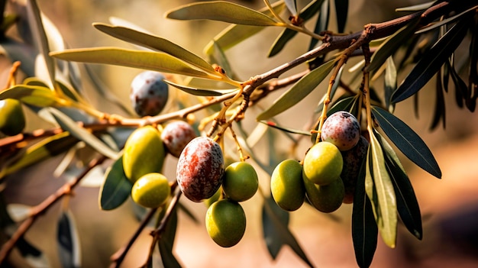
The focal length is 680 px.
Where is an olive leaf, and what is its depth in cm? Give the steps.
Location: (131, 59)
Edge pixels: (52, 52), (217, 76)
Apparent size = √((217 − 52)² + (76 − 52)²) = 167 px
Actual size ≈ 5.8 cm
Distance = focal length × actual size ÷ apparent size = 680 × 5.8 ÷ 167 = 23.6 cm
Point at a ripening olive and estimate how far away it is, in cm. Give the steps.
Location: (200, 169)
Edge pixels: (195, 201), (205, 137)
Apparent size = √((205 − 195)² + (201 − 137)²) = 65 px
Actual size ≈ 2.2 cm
Distance = focal length × actual size ÷ apparent size = 680 × 2.2 ÷ 65 = 23.0 cm
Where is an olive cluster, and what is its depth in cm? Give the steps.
Location: (217, 188)
Edge pixels: (195, 138), (240, 240)
Apparent size = √((240 − 195)² + (240 − 138)²) = 111 px
Actual size ≈ 3.8 cm
Distance = focal length × actual size ÷ apparent size = 680 × 3.8 ÷ 111 = 23.3 cm
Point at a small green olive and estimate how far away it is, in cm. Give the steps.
Location: (143, 153)
Edge pixels: (132, 182), (153, 127)
Apparent size = √((153 − 132)² + (182 − 127)²) = 59 px
Actual size ≈ 2.3 cm
Distance = focal length × actual size ÷ apparent size = 680 × 2.3 ÷ 59 = 26.5 cm
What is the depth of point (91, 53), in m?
0.235
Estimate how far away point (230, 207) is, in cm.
23.5
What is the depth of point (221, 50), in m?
0.291
